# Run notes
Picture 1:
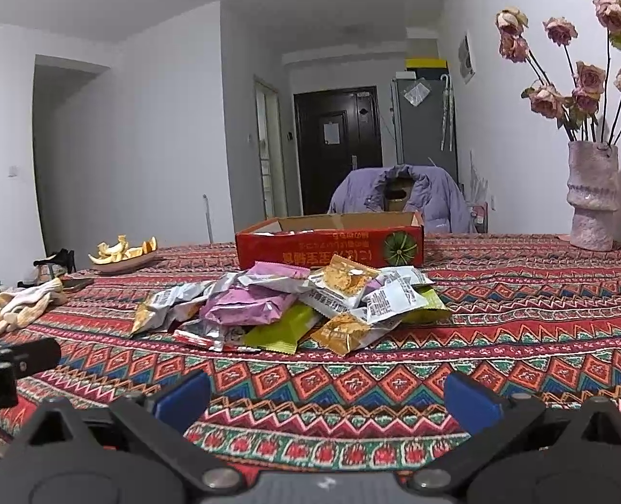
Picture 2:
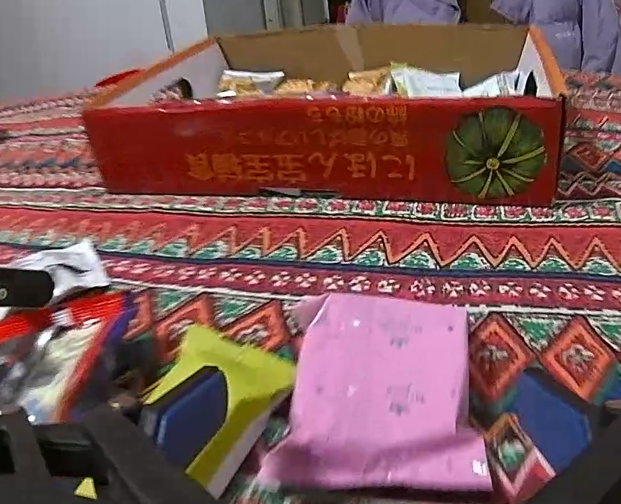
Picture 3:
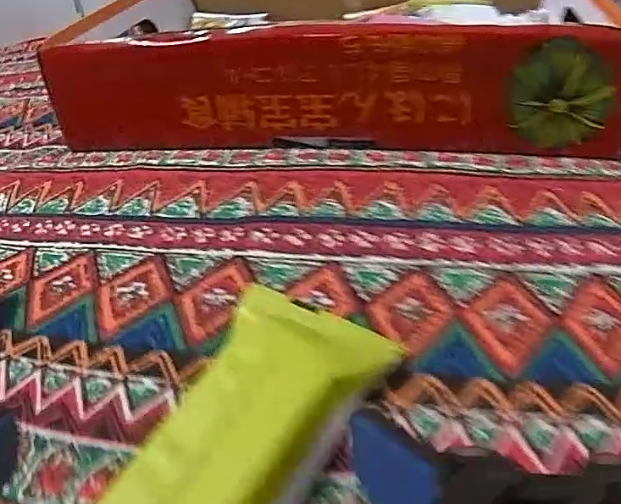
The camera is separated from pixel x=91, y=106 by 0.3 metres.
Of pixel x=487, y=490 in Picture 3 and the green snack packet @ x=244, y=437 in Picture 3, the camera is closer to pixel x=487, y=490 in Picture 3.
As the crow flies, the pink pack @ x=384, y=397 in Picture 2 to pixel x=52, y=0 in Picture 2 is 3.4 metres.
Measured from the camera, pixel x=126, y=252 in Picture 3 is 0.3 metres away.
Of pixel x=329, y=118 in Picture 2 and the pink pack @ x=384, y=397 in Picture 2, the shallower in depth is the pink pack @ x=384, y=397 in Picture 2.
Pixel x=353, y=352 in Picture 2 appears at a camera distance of 0.2 metres.
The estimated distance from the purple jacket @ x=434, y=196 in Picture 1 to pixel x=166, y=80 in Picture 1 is 2.8 metres.
